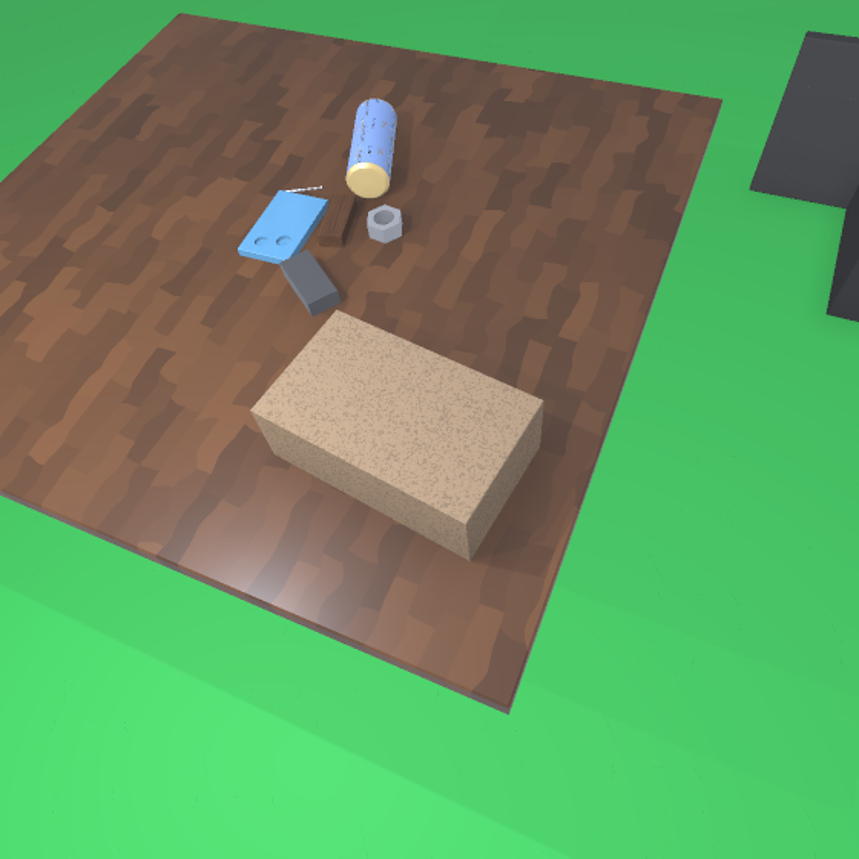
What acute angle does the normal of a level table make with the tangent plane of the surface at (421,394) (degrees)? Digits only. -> 90
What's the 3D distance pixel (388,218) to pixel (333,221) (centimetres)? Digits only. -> 6.6
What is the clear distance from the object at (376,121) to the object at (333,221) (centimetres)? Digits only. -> 1.1
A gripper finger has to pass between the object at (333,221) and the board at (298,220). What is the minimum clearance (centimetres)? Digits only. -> 0.7
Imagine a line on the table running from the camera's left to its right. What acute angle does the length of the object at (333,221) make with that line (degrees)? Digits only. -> 79
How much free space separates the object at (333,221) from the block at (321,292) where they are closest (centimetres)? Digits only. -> 2.7
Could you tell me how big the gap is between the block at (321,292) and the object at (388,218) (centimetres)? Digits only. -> 7.6
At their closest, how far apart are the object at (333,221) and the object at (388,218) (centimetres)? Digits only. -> 2.4
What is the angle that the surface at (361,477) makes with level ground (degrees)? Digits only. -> 89
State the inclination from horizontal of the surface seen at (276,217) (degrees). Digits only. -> 0
